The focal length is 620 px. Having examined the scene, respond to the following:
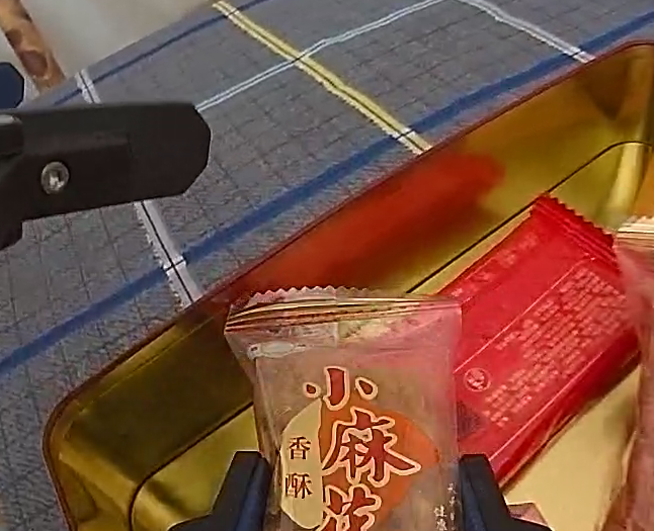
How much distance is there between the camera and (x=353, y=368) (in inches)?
4.64

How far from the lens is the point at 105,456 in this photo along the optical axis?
15.4cm

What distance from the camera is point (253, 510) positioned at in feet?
0.31

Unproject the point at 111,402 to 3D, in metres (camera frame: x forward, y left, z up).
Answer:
(0.147, 0.054, -0.033)

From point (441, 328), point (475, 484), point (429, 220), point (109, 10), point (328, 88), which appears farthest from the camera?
point (109, 10)

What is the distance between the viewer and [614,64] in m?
0.19

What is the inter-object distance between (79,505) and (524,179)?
16.6cm

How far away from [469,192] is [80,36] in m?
0.85

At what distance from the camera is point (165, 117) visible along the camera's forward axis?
112 millimetres

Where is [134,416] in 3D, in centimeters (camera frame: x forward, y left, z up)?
(15.4, 5.1, -3.9)

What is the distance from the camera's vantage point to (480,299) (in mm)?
174

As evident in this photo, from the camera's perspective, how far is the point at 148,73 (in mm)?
366

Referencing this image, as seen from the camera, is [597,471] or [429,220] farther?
[429,220]

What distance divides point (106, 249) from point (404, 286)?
13.3cm

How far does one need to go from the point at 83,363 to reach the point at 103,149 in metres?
0.14

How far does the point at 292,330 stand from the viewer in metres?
0.13

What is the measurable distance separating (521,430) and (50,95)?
372 millimetres

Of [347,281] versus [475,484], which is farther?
[347,281]

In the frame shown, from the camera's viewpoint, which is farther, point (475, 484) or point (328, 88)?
point (328, 88)

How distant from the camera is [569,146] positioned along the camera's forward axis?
205 millimetres

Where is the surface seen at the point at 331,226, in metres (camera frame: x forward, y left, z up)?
(0.163, -0.001, 0.010)

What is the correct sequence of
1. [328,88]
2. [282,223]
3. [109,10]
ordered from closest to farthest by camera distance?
[282,223] < [328,88] < [109,10]

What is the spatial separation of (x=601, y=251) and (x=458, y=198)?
0.155 feet
